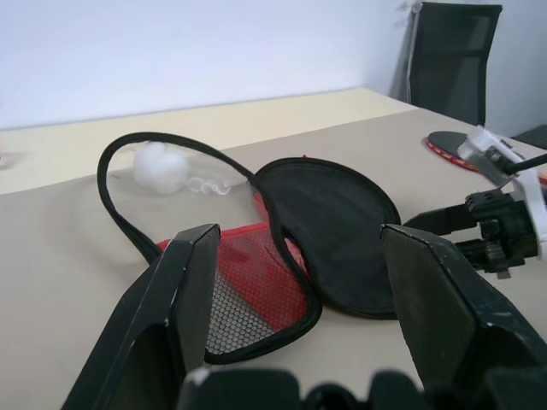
Estimate how far the point at (507, 179) lies from the point at (298, 140) in the physical scene.
a. 21 in b. 14 in
-> b.
How much farther off is the point at (245, 225) than the point at (507, 179)?
a. 5 in b. 7 in
-> a.
i need the depth for the point at (393, 46)
a. 35 in b. 20 in
-> a.
How much more distant than the point at (298, 140) is the point at (491, 47)?
a. 51 in b. 21 in c. 33 in
-> b.
How far does the point at (370, 306) lie from the point of view of this shot?
a. 11 in b. 71 in c. 21 in d. 38 in
-> a.
